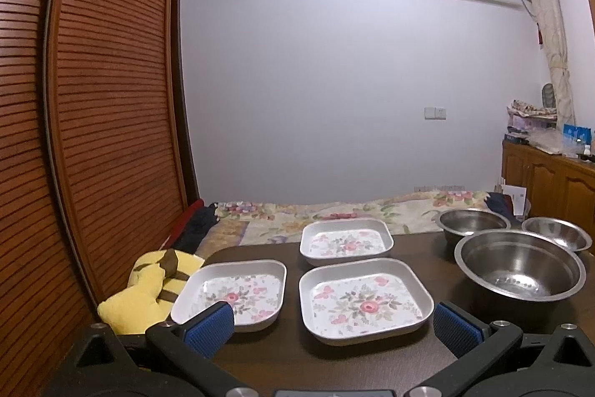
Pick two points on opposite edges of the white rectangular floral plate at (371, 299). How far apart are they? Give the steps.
Actual size ≈ 15.2 cm
Edges: (301, 310), (427, 291)
Size in pixels = √((427 - 301)² + (310 - 291)²) = 127 px
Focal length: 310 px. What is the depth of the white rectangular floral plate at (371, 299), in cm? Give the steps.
Distance from the camera = focal length · actual size / size in pixels = 310 · 15.2 / 127 = 37.1 cm
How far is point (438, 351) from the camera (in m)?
0.29
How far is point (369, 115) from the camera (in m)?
2.10
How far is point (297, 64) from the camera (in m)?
1.96
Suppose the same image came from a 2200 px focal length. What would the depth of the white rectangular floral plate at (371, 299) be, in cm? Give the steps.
Distance from the camera = focal length · actual size / size in pixels = 2200 · 15.2 / 127 = 263.3 cm
